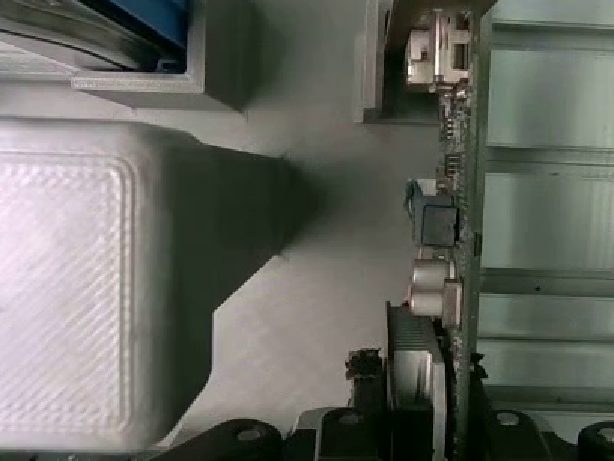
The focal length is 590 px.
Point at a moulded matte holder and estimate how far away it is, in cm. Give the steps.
Position in the image: (71, 252)
Edges: (83, 451), (92, 122)
Span in pixels = √((92 − 83)² + (451 − 122)²) = 329 px
Real span ≈ 2.7 cm
Depth = focal length × real span ÷ span in pixels = 590 × 2.7 ÷ 329 = 4.8 cm
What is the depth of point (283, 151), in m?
0.188
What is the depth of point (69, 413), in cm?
4.8
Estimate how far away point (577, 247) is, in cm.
19.4
